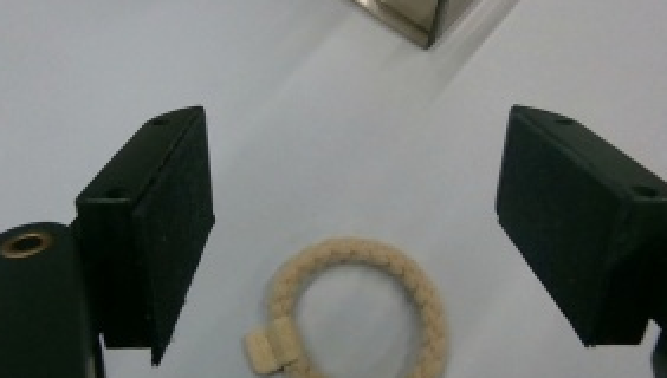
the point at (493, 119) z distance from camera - 7.8in
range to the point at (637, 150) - 7.5in
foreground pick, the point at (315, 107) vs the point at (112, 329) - The point at (112, 329)
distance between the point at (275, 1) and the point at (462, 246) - 5.3in
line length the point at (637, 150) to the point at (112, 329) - 7.4in
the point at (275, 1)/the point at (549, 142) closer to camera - The point at (549, 142)
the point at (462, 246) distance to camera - 7.1in
